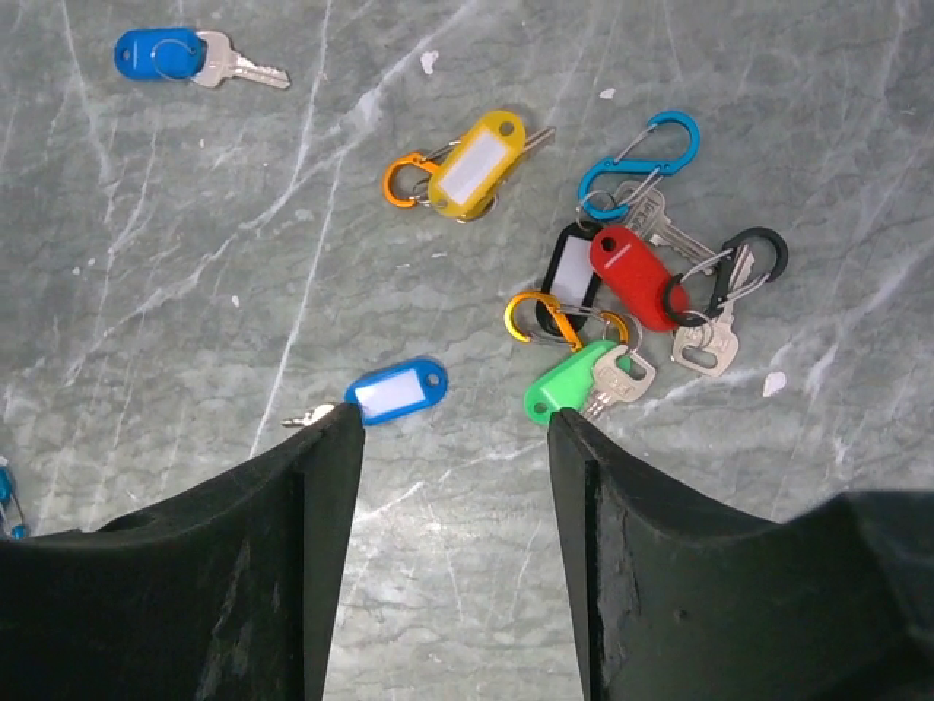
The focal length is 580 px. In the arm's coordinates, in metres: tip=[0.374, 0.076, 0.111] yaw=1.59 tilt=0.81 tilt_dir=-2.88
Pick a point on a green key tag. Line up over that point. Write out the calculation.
Green key tag: at (562, 387)
Going straight down, the gripper lands at: (526, 362)
Gap right in the image ≈ 0.016 m
Gap up in the image ≈ -0.009 m
Image right, in the arm's axes = (cos(yaw), sin(yaw)) = (cos(1.59), sin(1.59)) = (-0.019, 1.000)
Image up, in the arm's axes = (-sin(yaw), cos(yaw)) = (-1.000, -0.019)
Move = gap right × image right + gap up × image up = 0.016 × (-0.019, 1.000) + (-0.009) × (-1.000, -0.019) = (0.009, 0.016) m
Target = tip + move = (0.374, 0.076) + (0.009, 0.016) = (0.383, 0.092) m
Length of the move = √(0.009² + 0.016²) = 0.018 m
Lined up before the move (within 0.02 m)? 0.018 < 0.02, so yes
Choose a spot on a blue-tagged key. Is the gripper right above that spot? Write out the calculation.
Blue-tagged key: at (148, 54)
Going straight down, the gripper lands at: (526, 362)
Gap right in the image ≈ -0.178 m
Gap up in the image ≈ 0.138 m
Image right, in the arm's axes = (cos(yaw), sin(yaw)) = (cos(1.59), sin(1.59)) = (-0.019, 1.000)
Image up, in the arm's axes = (-sin(yaw), cos(yaw)) = (-1.000, -0.019)
Move = gap right × image right + gap up × image up = -0.178 × (-0.019, 1.000) + 0.138 × (-1.000, -0.019) = (-0.135, -0.181) m
Target = tip + move = (0.374, 0.076) + (-0.135, -0.181) = (0.239, -0.105) m
Length of the move = √((-0.135)² + (-0.181)²) = 0.226 m
Lined up (within 0.02 m)? 0.226 ≥ 0.02, so no
